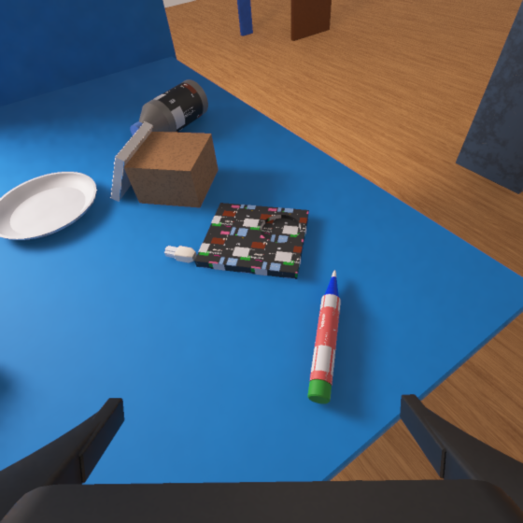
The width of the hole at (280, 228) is 50 mm.
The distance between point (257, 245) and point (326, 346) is 152 mm.
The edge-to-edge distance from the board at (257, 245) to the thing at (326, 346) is 35 mm.
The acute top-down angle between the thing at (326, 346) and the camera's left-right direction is 77°.
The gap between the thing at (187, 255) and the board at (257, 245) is 4 mm.
